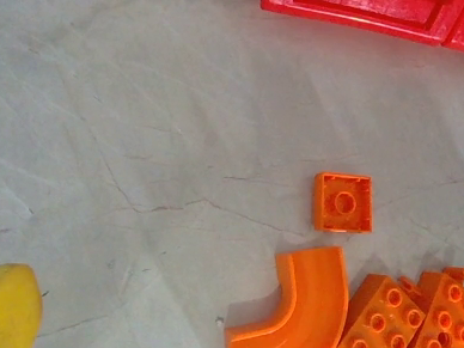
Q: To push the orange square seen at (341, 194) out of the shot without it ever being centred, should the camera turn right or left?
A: Left.
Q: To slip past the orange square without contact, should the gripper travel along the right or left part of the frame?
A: Left.
